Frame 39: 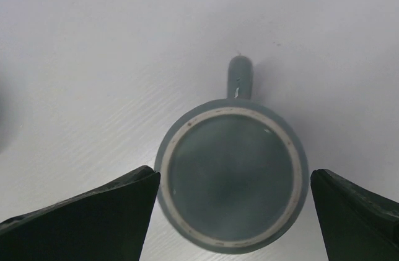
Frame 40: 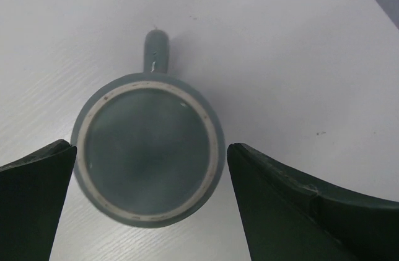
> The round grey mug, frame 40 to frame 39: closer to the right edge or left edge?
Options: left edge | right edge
right edge
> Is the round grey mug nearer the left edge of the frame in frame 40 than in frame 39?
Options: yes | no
yes
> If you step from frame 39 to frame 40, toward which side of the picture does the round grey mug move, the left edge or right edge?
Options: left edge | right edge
left edge
